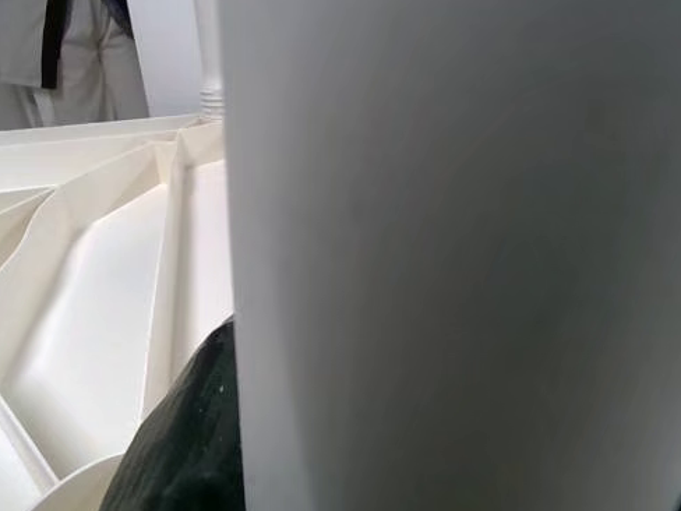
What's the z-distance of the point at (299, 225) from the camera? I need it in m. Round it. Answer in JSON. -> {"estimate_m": 0.05}
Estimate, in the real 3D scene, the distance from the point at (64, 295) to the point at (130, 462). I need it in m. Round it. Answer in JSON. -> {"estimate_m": 0.27}
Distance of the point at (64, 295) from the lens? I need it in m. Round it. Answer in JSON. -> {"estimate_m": 0.30}
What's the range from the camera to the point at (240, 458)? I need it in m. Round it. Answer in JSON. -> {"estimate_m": 0.06}
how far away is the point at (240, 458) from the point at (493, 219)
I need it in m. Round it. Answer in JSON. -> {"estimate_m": 0.04}
